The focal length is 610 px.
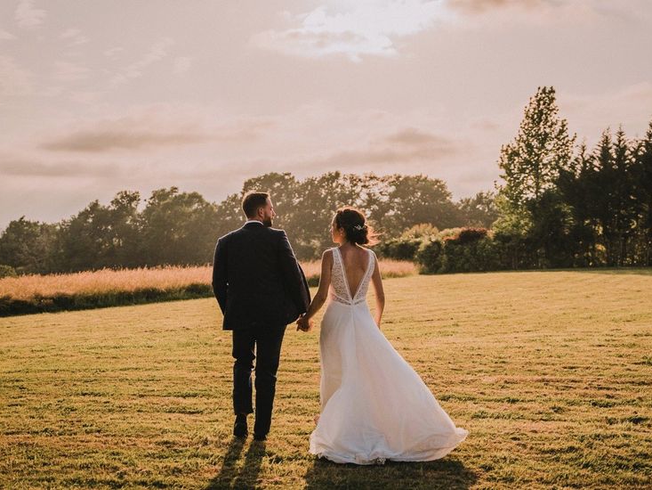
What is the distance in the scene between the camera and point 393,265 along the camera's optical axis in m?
31.9

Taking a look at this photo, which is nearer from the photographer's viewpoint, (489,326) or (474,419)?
(474,419)

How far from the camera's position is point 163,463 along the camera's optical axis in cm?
497

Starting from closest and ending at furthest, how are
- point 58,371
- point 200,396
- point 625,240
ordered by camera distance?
1. point 200,396
2. point 58,371
3. point 625,240

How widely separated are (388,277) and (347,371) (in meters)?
25.0

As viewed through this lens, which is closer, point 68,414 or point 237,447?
point 237,447

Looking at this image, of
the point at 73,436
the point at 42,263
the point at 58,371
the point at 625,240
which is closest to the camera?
the point at 73,436

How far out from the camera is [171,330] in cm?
1334

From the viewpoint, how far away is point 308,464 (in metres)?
4.87

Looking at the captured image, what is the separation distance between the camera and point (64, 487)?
14.9ft

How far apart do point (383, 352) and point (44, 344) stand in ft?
29.6

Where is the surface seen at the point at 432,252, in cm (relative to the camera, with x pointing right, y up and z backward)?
(604, -43, -3419)

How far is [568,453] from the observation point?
4961mm

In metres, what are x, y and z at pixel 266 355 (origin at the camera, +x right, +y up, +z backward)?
(-0.54, -1.00, -5.51)

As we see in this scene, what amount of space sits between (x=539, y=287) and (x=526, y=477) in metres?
17.0

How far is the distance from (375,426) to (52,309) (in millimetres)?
16864

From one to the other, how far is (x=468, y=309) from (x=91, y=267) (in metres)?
54.1

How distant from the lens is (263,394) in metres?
5.55

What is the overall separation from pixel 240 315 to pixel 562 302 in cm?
1255

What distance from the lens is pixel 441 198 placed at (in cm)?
7163

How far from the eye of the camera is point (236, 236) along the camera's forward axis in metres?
5.49

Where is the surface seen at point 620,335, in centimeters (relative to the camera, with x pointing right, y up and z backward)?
(517, -159, -1051)

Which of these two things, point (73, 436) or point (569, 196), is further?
point (569, 196)
